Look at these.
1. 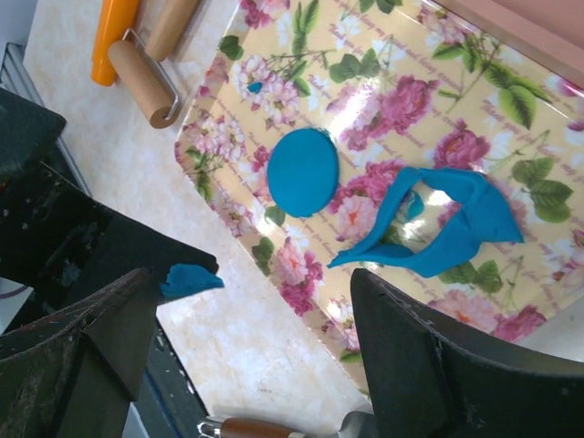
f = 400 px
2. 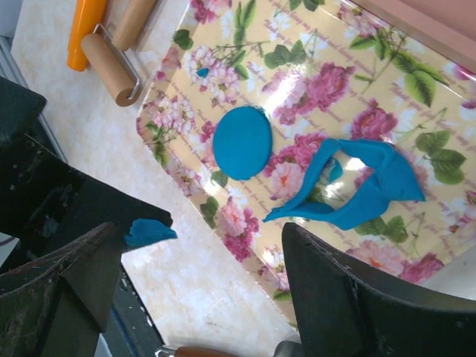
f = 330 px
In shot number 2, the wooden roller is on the left.
